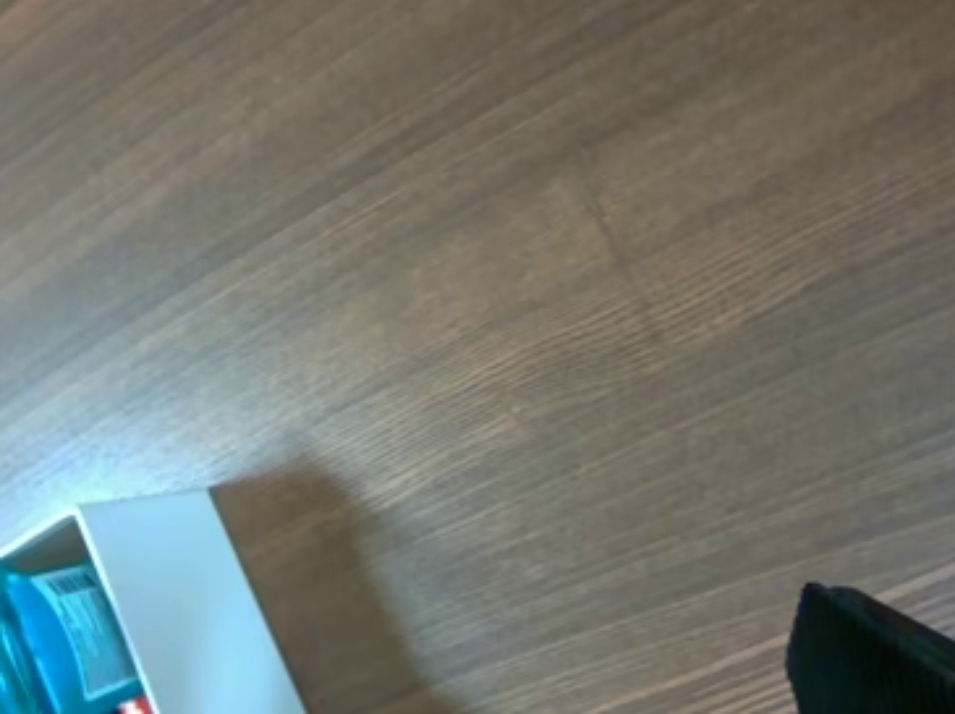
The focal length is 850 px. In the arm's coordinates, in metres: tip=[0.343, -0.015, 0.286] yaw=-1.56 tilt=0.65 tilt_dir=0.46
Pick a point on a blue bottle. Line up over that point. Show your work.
Blue bottle: at (56, 681)
Going straight down, the gripper lands at: (617, 483)
Offset right in the picture ~ -0.210 m
Offset up in the picture ~ -0.078 m
Picture right, in the arm's axes = (cos(yaw), sin(yaw)) = (cos(-1.56), sin(-1.56)) = (0.011, -1.000)
Picture up, in the arm's axes = (-sin(yaw), cos(yaw)) = (1.000, 0.011)
Move = offset right * picture right + offset up * picture up = -0.210 * (0.011, -1.000) + (-0.078) * (1.000, 0.011) = (-0.080, 0.209) m
Target = tip + move = (0.343, -0.015) + (-0.080, 0.209) = (0.263, 0.194) m
Length of the move = sqrt((-0.080)**2 + 0.209**2) = 0.224 m
Lined up before moving (within 0.02 m)? 0.224 >= 0.02, so no
